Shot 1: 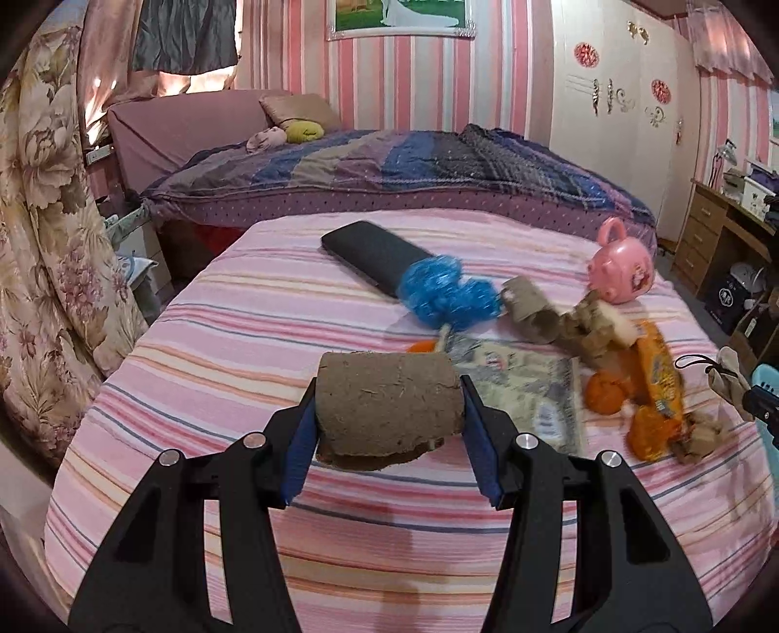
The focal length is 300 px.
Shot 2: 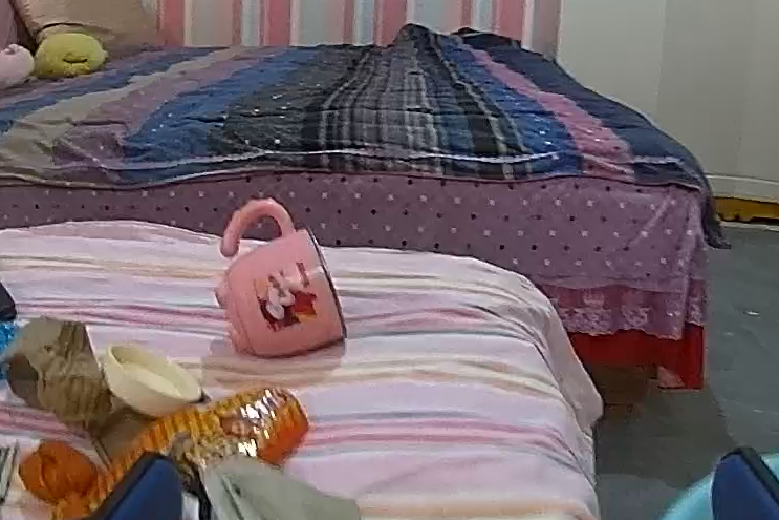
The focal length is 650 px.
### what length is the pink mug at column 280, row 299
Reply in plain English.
A ruler laid along the pink mug at column 280, row 299 would read about 10.9 cm.

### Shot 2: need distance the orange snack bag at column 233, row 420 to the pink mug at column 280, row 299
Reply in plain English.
Measured in 3D, the distance from the orange snack bag at column 233, row 420 to the pink mug at column 280, row 299 is 9.7 cm.

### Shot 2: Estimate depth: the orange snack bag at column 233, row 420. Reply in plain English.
Relative to the camera, the orange snack bag at column 233, row 420 sits at a depth of 32.2 cm.

